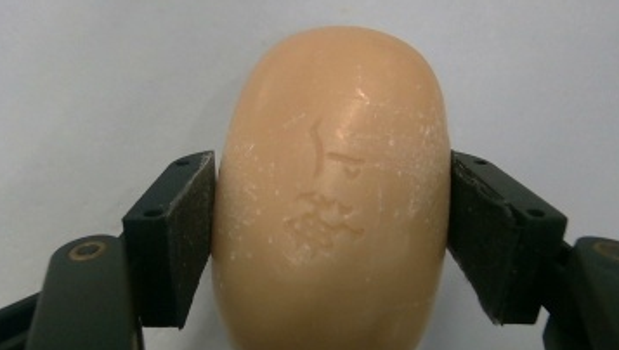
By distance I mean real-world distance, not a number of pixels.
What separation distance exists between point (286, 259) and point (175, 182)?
1.19 inches

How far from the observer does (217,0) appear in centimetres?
13.5

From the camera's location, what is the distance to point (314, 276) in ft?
0.249

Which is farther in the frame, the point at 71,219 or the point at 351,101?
the point at 71,219

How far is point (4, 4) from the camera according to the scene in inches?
5.33

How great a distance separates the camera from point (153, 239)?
7.0 centimetres

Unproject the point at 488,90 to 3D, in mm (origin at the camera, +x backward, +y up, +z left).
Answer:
(-130, 29, -61)

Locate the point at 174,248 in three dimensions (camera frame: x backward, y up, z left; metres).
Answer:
(-0.073, -0.014, 0.027)

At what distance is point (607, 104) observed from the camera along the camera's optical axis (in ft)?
0.425

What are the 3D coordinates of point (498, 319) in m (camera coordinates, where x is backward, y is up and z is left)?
(-0.078, -0.030, -0.040)

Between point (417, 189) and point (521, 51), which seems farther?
point (521, 51)

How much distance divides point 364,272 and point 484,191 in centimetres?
3.3

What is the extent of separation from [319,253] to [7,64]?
5.30 inches

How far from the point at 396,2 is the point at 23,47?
134mm

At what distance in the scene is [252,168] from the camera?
8.2 centimetres

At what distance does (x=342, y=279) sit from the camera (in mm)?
76

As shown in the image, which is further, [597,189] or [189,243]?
[597,189]

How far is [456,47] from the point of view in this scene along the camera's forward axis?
0.133 m

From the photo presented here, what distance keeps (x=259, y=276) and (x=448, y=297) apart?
71 mm

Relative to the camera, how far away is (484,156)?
0.416ft

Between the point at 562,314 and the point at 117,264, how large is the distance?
3.22 inches
